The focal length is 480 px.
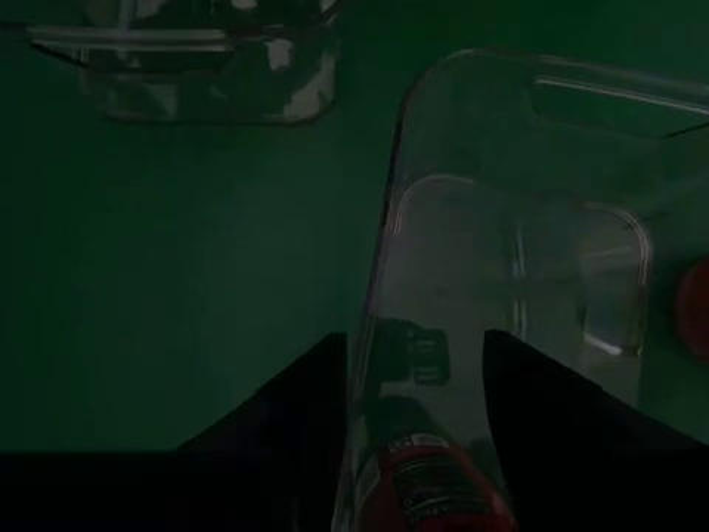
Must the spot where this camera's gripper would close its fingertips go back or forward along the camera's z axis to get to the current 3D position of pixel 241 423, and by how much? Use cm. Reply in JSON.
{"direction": "back", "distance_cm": 4.5}

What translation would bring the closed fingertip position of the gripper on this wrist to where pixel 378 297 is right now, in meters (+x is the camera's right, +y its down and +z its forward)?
(0.002, -0.001, 0.162)

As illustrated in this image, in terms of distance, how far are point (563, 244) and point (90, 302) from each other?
269 millimetres

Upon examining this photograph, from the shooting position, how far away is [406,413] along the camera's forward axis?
0.868 feet

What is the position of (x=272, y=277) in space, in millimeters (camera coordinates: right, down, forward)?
(-46, 6, 270)

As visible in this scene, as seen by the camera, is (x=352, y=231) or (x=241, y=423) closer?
(x=241, y=423)

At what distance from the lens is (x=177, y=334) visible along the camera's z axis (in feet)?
0.873

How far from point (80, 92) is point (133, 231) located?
3.48 inches

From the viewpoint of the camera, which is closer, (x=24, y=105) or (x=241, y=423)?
(x=241, y=423)

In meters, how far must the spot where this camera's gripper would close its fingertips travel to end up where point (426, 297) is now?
0.165

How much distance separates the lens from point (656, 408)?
0.268 metres

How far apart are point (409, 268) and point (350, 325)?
46mm

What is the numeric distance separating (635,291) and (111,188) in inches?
12.04

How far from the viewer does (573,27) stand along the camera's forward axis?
289 mm

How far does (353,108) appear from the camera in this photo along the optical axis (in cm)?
28.1

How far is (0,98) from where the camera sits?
10.89 inches

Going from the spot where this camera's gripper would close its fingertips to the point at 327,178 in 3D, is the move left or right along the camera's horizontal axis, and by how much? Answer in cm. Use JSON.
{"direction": "left", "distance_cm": 2.7}

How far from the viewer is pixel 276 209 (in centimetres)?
27.4

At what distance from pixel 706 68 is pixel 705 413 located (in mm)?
205

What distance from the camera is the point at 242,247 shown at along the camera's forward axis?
272mm

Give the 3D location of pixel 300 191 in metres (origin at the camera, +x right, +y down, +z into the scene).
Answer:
(-0.031, -0.043, 0.276)

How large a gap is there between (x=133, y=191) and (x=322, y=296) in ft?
0.404

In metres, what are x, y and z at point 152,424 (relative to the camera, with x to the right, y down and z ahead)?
(-0.110, 0.086, 0.261)

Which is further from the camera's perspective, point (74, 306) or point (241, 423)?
point (74, 306)

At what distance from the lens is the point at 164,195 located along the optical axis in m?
0.274
